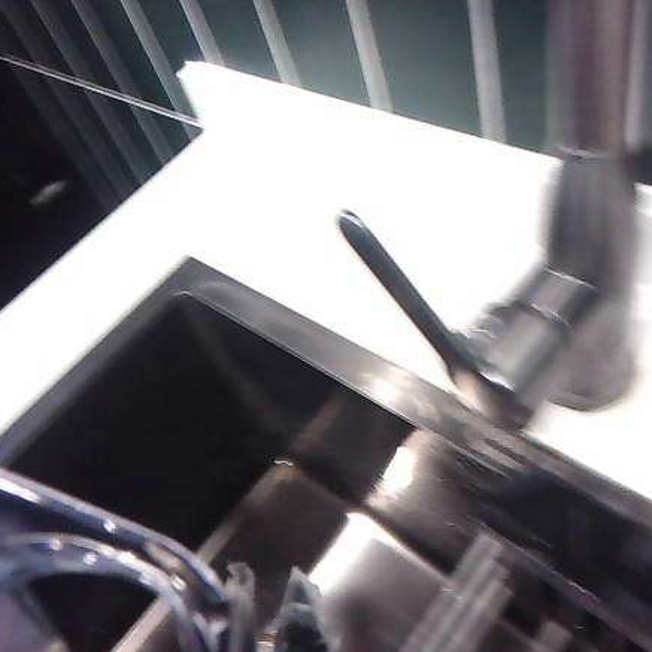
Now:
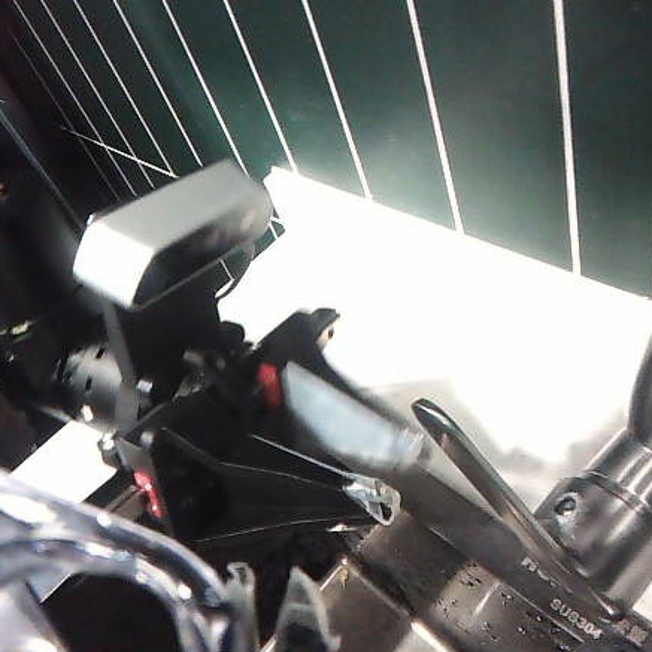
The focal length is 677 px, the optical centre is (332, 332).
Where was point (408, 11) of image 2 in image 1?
out of view
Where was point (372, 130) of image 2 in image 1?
[288, 4]
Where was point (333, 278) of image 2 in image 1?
[259, 175]
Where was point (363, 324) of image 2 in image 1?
[290, 216]
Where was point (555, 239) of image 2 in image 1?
[472, 104]
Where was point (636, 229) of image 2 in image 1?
[546, 80]
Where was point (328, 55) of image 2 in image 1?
out of view
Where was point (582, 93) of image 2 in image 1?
out of view
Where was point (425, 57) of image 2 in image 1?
out of view
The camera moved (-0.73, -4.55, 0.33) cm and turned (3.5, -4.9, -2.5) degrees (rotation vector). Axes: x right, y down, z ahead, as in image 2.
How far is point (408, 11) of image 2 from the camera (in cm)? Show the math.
In image 1: out of view, so can't triangulate
Estimated depth ≈ 31.3 cm
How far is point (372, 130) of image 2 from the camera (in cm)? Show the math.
In image 1: (288, 4)
Lens distortion: small
With the camera's turn undone = (288, 4) rotated by (-3.5, 4.9, 2.5) degrees = (359, 54)
Parallax in y = 54 - 130 = -76 px
Pixels from centre = 54 - 332 = -278 px
Depth = (focal length × move down - pixels from centre × move ahead) / parallax = (677 × (-4.55) - (-278) × 0.33) / (-76) = (-3080.35 - (-91.74)) / (-76) = -2988.61 / (-76) = 39.3 cm
